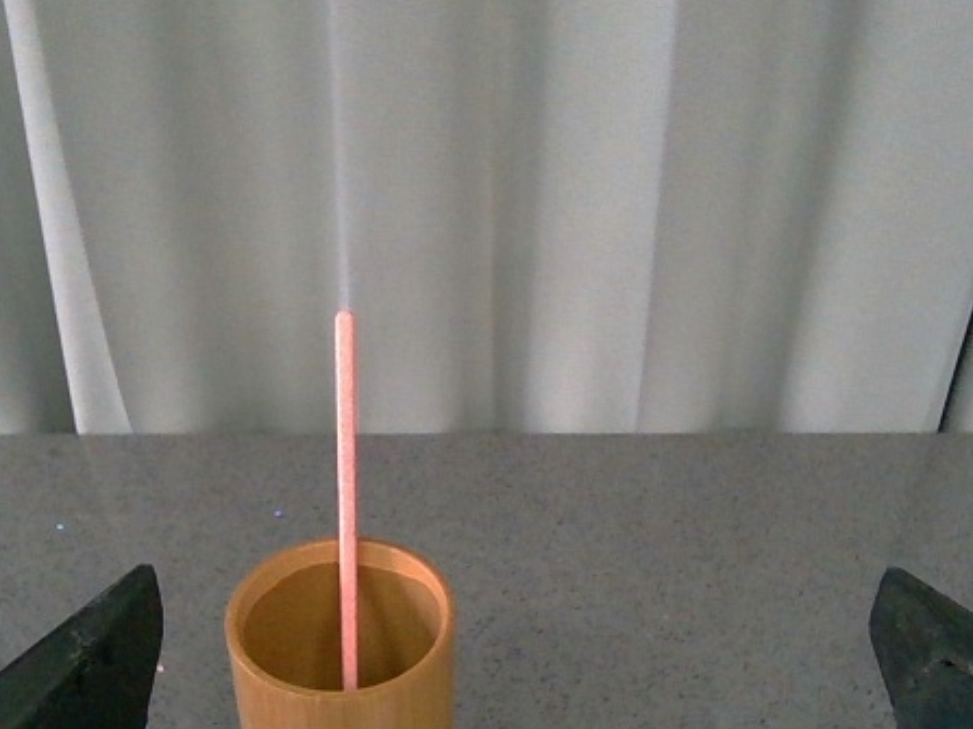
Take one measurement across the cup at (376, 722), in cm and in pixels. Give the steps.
Actual span ≈ 7.5 cm
Opposite edges: (240, 722), (451, 722)
Apparent span = 451 - 240 = 211 px
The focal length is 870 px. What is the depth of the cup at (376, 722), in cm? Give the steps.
Distance = focal length · actual span / apparent span = 870 · 7.5 / 211 = 30.9 cm
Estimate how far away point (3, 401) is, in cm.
65.7
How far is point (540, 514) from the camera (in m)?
0.570
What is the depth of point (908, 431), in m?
0.655
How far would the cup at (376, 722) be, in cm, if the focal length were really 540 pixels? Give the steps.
Distance = focal length · actual span / apparent span = 540 · 7.5 / 211 = 19.2 cm
